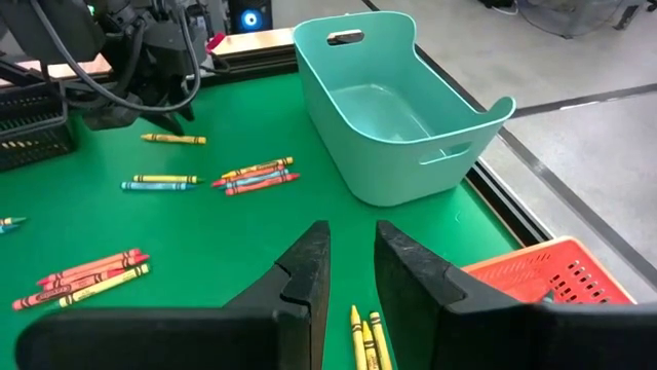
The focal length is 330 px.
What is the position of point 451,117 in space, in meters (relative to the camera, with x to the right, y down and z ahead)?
(0.165, -0.085, 0.436)

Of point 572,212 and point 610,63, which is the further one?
point 610,63

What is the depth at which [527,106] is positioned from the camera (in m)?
2.04

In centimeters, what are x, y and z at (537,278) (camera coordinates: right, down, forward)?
(21.1, 9.4, 32.9)

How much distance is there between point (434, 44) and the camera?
8.470 ft

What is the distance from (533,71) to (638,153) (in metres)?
0.88

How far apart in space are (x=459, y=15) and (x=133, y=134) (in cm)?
322.5

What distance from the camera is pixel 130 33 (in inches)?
13.21

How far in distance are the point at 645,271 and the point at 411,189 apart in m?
1.52

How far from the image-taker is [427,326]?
6.8 centimetres

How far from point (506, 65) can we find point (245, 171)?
2.56m

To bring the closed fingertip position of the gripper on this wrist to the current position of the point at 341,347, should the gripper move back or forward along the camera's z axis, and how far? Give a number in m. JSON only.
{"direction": "forward", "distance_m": 0.182}

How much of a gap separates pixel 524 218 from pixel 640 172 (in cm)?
189.1

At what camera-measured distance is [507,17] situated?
297.1 cm

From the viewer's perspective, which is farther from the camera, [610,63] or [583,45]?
[583,45]

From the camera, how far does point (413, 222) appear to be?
0.38 metres

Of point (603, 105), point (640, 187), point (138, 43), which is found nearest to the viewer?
point (138, 43)

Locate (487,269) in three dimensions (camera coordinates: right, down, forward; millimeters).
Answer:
(141, 76, 290)

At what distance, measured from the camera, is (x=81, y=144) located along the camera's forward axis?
1.511ft

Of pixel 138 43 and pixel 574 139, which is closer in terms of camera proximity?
pixel 138 43

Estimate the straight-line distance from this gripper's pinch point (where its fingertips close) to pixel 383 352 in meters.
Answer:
0.22

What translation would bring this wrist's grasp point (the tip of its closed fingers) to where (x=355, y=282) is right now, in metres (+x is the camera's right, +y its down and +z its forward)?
(0.020, 0.080, 0.224)

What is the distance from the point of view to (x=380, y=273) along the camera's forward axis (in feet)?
0.32

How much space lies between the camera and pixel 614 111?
2035 millimetres

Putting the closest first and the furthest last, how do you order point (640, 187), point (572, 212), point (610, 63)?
point (572, 212) < point (640, 187) < point (610, 63)

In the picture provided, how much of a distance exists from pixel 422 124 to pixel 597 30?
3.43 metres

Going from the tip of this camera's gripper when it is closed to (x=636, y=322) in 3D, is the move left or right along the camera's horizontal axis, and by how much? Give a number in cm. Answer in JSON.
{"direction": "right", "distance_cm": 2.3}
